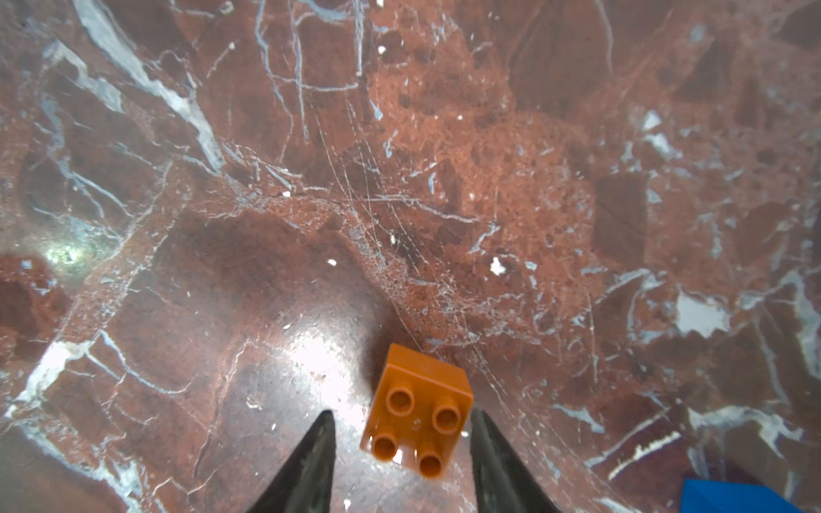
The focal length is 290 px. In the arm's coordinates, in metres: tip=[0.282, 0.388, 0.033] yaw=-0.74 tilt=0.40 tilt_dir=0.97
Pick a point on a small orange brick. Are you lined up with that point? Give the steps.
Small orange brick: at (424, 381)
Where the gripper would land: (403, 419)
Error right in the picture: about 0.007 m
Error up in the picture: about 0.012 m
Picture right, in the arm's axes = (cos(yaw), sin(yaw)) = (cos(-0.74), sin(-0.74)) = (0.738, -0.674)
Picture up, in the arm's axes = (-sin(yaw), cos(yaw)) = (0.674, 0.738)
Move = error right * picture right + error up * picture up = 0.007 * (0.738, -0.674) + 0.012 * (0.674, 0.738) = (0.013, 0.004) m
Goal = tip + move = (0.282, 0.388) + (0.013, 0.004) = (0.295, 0.392) m
Distance to move = sqrt(0.013^2 + 0.004^2) = 0.014 m
Lined up (within 0.02 m)? 0.014 < 0.02, so yes
